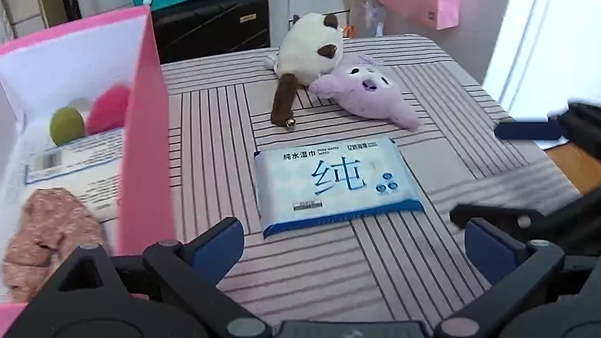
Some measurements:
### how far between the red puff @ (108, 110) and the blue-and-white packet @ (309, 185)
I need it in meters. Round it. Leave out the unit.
0.21

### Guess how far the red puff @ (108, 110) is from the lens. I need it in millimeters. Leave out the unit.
291

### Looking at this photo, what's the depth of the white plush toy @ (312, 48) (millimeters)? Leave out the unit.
362

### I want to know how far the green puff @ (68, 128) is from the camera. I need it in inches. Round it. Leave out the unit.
11

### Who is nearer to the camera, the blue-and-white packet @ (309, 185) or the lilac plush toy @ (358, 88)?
blue-and-white packet

